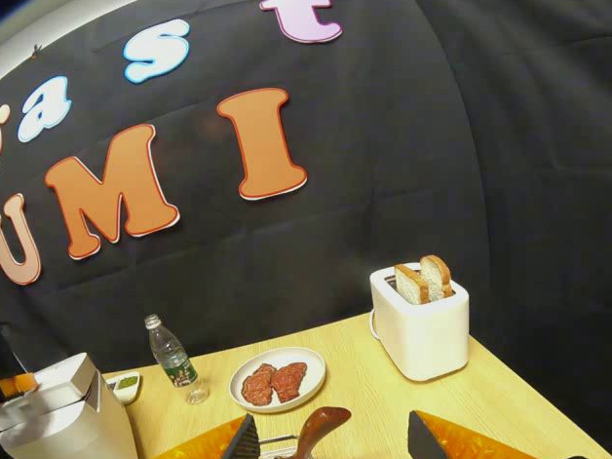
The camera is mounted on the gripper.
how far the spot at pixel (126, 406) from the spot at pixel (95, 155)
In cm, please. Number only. 71.1
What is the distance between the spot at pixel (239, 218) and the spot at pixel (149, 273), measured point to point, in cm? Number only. 28.6
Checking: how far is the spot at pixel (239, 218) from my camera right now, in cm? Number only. 73.3
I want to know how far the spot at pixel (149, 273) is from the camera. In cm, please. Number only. 72.7
